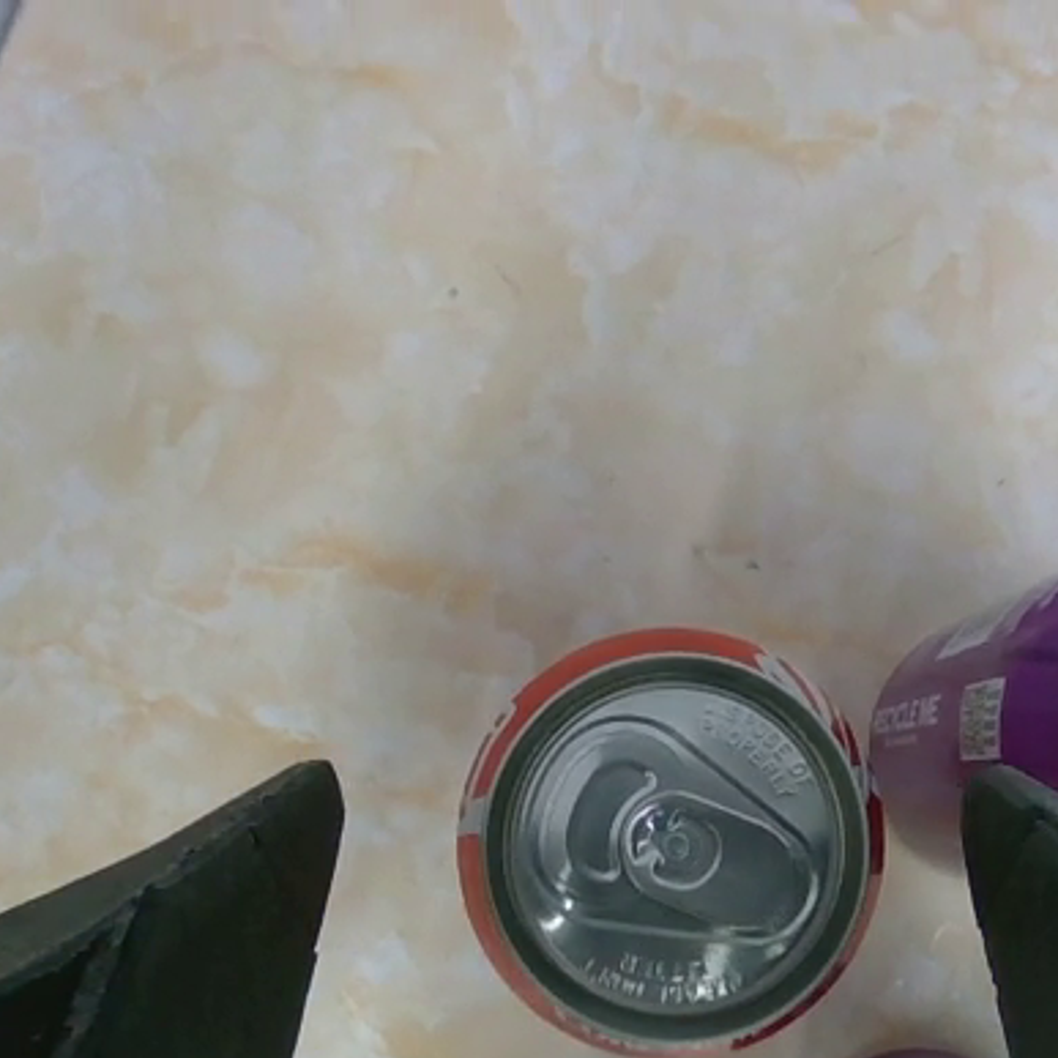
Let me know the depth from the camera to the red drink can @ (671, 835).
Along the camera's viewing axis, the red drink can @ (671, 835) is 14 centimeters out.
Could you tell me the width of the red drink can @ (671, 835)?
For the red drink can @ (671, 835), the width is 6 centimeters.
